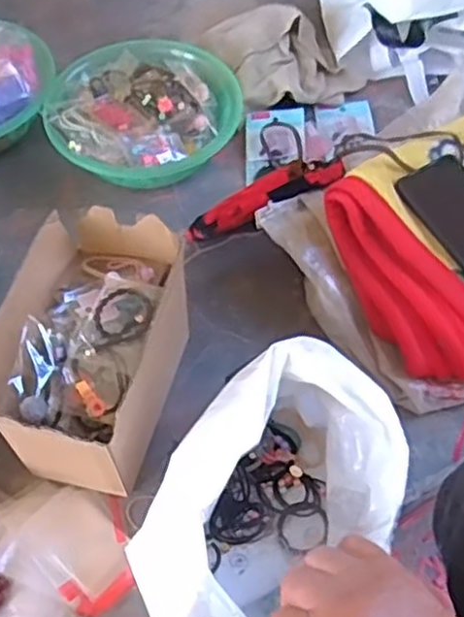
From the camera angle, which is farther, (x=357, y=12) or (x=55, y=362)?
(x=357, y=12)

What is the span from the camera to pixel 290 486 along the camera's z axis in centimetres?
67.6

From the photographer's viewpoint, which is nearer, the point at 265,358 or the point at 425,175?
the point at 265,358

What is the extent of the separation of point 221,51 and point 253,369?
577mm

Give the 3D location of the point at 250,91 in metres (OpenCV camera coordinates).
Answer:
(0.024, -0.282, 0.958)

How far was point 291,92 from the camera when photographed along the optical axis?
37.29 inches

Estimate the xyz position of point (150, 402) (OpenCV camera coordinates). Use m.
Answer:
(-0.079, 0.092, 0.673)

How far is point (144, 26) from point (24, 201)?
0.38 m

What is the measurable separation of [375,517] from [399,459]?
0.06 meters

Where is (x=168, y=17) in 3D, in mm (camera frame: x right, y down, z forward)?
(-98, -439, 1118)

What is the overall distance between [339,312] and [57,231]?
0.30 m

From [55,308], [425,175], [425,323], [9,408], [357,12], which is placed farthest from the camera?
[357,12]

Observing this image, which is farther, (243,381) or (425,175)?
(425,175)

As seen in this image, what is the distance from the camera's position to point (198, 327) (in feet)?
2.57

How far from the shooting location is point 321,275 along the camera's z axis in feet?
2.47

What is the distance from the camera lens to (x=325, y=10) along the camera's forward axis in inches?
43.63

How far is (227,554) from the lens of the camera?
0.64 meters

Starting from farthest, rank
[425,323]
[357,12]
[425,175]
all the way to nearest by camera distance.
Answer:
[357,12] → [425,175] → [425,323]

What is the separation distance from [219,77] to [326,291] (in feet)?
1.16

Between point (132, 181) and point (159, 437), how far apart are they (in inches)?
12.54

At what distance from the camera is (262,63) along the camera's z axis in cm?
97.0

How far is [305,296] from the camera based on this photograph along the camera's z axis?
0.80 m

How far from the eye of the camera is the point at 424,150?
0.80 meters
